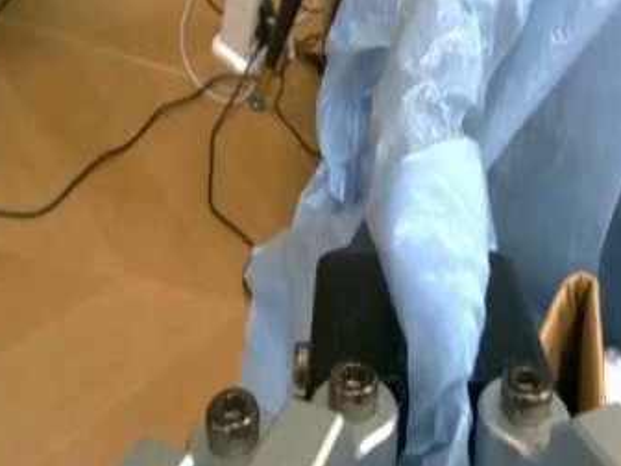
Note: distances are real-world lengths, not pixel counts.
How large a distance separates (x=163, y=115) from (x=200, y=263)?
0.876 feet

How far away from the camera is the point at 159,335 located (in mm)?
974

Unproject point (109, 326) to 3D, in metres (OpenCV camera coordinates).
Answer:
(-0.308, 0.109, 0.959)

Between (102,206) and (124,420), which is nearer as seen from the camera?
(124,420)

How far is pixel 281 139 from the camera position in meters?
1.25

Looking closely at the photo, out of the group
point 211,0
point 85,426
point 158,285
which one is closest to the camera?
point 85,426

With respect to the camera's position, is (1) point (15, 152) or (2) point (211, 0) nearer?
(1) point (15, 152)

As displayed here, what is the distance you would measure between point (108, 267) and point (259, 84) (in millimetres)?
466

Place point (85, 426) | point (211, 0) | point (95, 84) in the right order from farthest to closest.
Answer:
point (211, 0)
point (95, 84)
point (85, 426)

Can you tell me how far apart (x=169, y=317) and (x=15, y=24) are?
0.57 meters

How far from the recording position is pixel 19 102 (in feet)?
3.66

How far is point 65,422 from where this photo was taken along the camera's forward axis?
87.6 cm

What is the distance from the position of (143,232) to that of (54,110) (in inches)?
10.05

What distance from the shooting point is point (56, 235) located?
1010mm

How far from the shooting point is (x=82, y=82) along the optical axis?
1.18 m

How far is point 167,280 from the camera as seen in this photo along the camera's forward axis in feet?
3.37

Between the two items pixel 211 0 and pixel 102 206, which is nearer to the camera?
pixel 102 206

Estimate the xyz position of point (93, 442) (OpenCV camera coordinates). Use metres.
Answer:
(-0.304, 0.223, 0.873)

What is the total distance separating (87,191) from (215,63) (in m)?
0.37

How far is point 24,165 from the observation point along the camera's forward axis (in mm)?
1058

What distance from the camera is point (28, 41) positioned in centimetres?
119.2

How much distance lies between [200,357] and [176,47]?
55.4 cm

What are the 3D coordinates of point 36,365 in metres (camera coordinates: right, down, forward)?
(-0.396, 0.145, 0.903)
